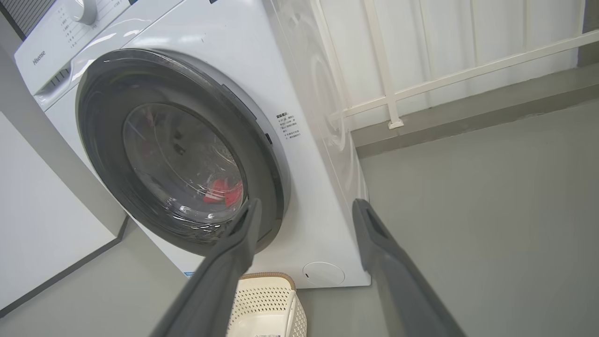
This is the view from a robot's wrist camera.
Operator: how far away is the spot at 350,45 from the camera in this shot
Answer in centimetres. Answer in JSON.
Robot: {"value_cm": 99.3}
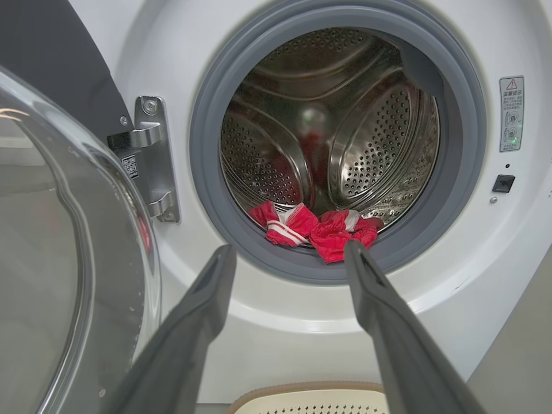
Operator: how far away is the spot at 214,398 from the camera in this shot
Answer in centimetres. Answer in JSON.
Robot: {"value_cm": 47.7}
